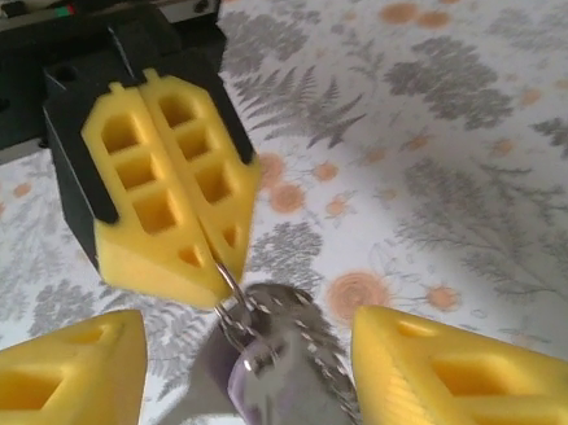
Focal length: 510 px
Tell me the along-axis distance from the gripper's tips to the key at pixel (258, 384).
3.0 centimeters.

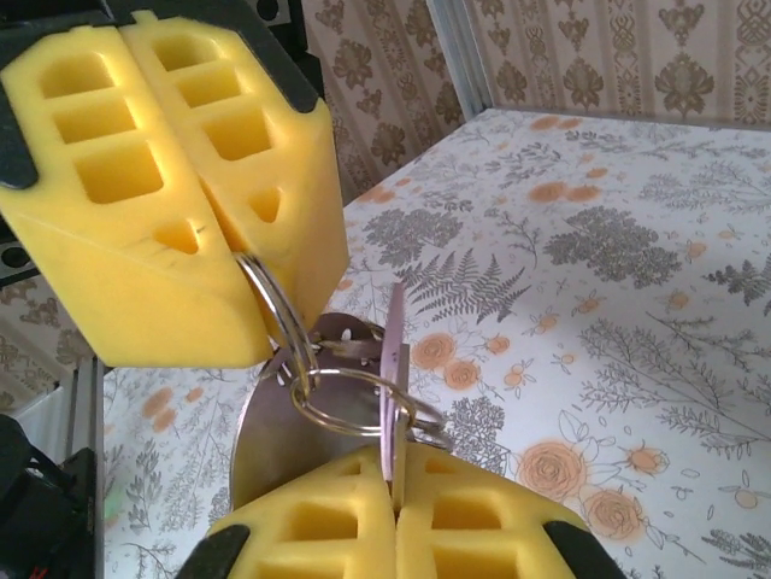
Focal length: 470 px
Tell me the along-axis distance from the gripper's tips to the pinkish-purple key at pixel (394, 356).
0.5 centimeters.

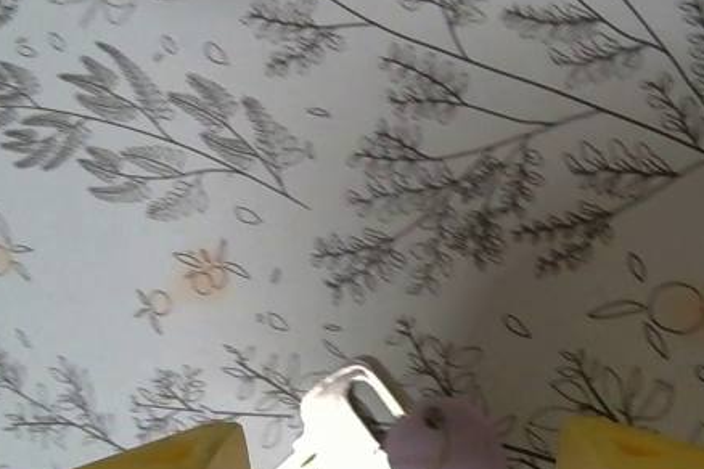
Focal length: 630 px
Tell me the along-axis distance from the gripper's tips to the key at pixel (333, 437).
2.7 centimeters.

